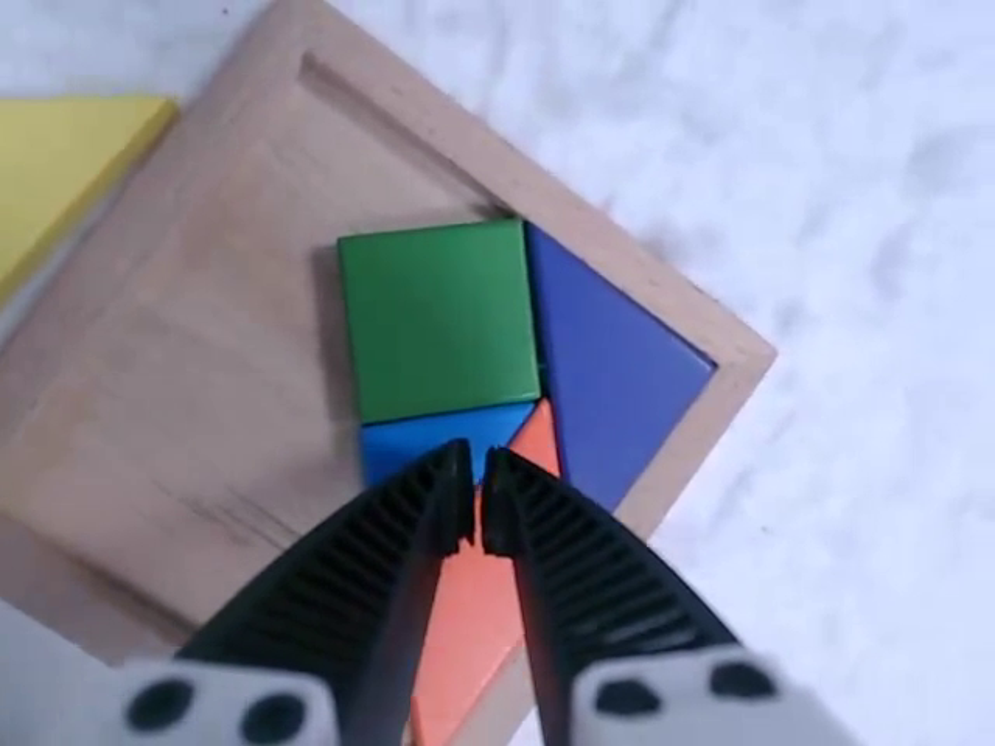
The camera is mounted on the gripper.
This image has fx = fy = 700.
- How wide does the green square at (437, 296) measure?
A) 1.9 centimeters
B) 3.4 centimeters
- B
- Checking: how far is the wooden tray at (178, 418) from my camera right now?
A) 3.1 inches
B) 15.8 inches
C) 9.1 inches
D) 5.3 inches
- D
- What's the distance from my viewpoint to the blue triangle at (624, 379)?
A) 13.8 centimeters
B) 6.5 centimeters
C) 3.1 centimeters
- A
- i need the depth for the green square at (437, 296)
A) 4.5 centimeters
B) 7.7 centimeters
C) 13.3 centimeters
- C
